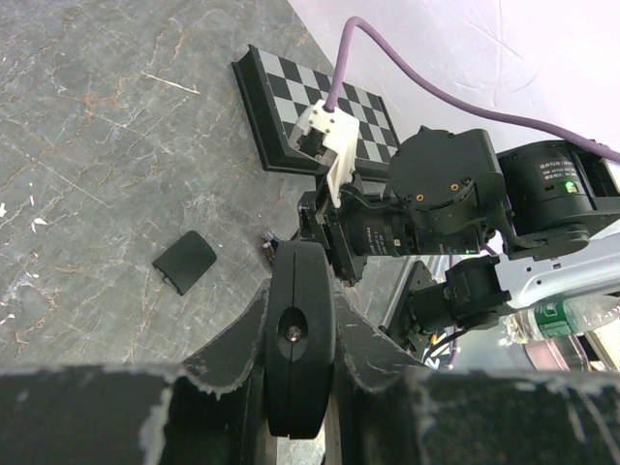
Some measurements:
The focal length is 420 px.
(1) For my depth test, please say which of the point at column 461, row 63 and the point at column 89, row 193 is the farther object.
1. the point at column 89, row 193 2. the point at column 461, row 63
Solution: 2.
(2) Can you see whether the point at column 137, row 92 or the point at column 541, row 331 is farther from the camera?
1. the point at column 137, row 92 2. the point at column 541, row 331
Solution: 2.
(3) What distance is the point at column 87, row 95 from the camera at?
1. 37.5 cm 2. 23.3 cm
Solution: 1.
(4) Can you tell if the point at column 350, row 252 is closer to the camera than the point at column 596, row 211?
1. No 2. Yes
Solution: 1.
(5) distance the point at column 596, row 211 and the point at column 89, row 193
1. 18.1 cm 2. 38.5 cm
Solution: 2.
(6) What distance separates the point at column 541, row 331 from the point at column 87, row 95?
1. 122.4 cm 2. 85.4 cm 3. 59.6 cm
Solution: 2.
